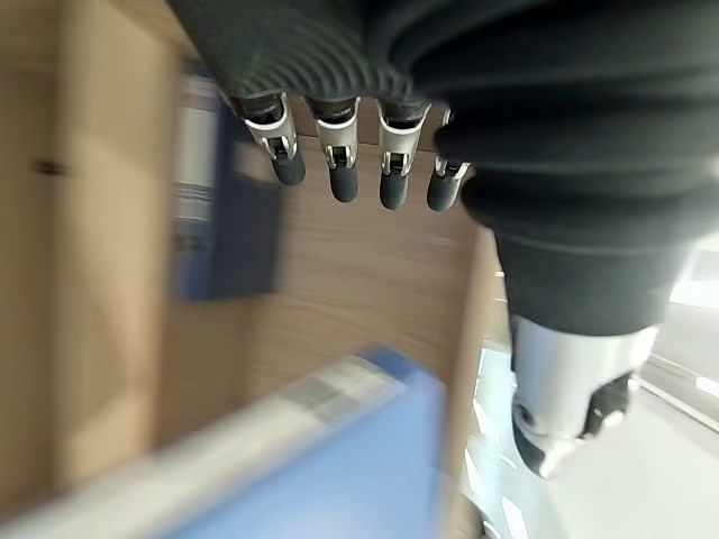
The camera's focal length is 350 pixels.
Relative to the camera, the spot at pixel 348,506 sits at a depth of 15.6 centimeters.
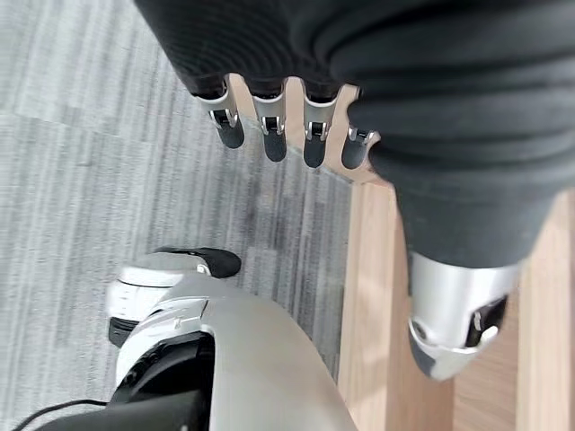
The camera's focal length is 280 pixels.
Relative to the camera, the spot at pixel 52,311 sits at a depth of 52.0 centimeters.
